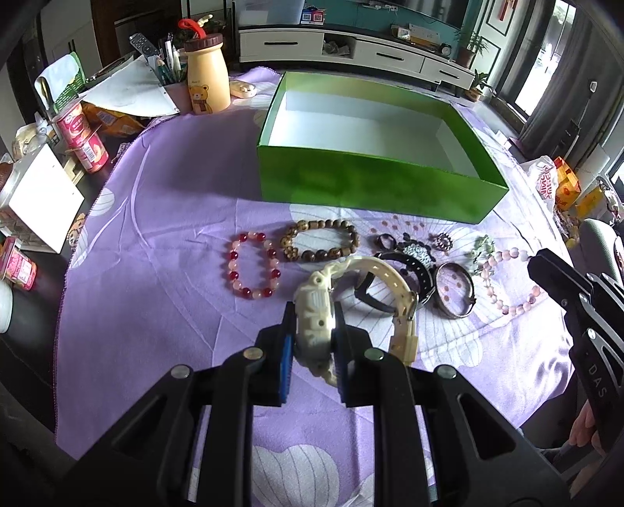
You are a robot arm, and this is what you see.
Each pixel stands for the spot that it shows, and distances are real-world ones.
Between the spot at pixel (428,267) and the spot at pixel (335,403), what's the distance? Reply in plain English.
roughly 16.0 cm

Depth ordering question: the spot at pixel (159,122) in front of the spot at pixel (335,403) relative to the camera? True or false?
False.

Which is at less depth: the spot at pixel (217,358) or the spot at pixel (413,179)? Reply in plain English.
The spot at pixel (217,358) is closer to the camera.

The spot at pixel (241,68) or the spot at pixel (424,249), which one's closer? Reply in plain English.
The nearer one is the spot at pixel (424,249).

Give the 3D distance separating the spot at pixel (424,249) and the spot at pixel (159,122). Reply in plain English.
approx 45.3 cm

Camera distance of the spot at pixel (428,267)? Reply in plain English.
The depth is 22.9 cm.

